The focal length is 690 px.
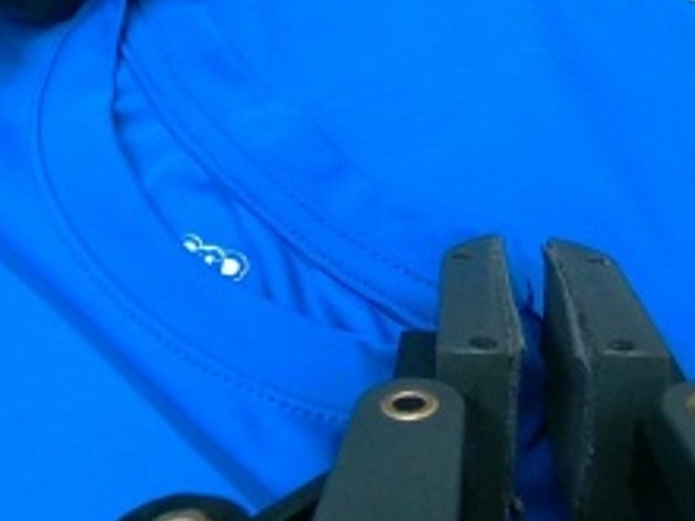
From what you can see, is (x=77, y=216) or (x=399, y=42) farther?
(x=399, y=42)

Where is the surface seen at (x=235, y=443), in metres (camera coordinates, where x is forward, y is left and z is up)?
(0.106, 0.016, -0.027)

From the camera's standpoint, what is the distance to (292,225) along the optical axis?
138 mm

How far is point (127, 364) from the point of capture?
12.0 centimetres

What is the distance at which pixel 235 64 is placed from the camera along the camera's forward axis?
0.175m

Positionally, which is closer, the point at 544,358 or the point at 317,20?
the point at 544,358

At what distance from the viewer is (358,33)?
0.178 metres

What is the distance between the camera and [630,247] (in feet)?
0.426

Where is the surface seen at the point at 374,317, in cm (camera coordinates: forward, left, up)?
(12.3, -0.5, -1.0)

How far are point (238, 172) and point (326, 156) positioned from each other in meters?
0.019

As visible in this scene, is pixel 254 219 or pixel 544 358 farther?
pixel 254 219

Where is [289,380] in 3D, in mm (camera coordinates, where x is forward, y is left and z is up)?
(112, 9, -19)

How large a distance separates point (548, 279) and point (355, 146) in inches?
2.69

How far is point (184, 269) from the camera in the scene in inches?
5.18

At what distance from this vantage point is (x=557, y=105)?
15.9 centimetres

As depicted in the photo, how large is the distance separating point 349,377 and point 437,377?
3.6cm

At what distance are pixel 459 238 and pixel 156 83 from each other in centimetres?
8.5

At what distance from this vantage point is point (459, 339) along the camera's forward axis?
0.258 feet

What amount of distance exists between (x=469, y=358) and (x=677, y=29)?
0.129m

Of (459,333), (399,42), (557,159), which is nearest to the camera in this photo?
(459,333)

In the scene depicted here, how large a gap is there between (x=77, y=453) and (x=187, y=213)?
0.177ft

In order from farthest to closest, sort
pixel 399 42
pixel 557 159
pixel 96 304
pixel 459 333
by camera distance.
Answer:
pixel 399 42, pixel 557 159, pixel 96 304, pixel 459 333

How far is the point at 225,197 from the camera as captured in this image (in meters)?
0.148
